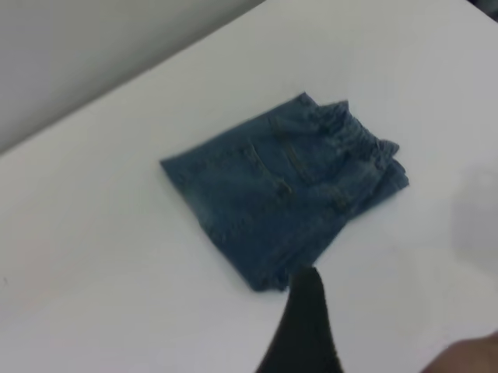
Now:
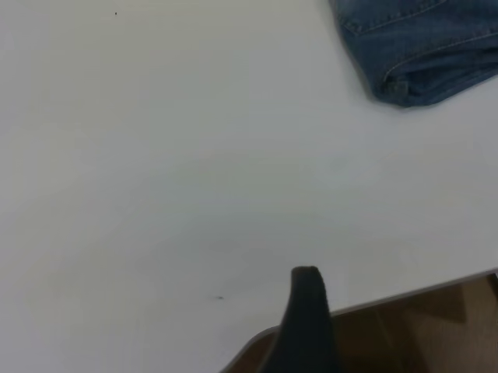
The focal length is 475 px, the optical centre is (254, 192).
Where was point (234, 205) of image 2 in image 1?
out of view
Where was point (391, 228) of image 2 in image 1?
out of view
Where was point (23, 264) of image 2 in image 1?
out of view
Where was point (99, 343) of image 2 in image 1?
out of view
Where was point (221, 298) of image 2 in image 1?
out of view
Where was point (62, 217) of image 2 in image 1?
out of view
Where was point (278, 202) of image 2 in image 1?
out of view
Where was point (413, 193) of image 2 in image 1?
out of view
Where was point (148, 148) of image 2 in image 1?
out of view
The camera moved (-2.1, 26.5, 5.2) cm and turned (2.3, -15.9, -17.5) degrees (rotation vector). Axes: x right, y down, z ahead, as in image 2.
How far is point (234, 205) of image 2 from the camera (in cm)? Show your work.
Same point in image 1: out of view, so can't triangulate
Depth by eye ≈ 40.4 cm
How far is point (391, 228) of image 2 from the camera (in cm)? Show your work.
Same point in image 1: out of view, so can't triangulate
Depth by eye ≈ 40.1 cm
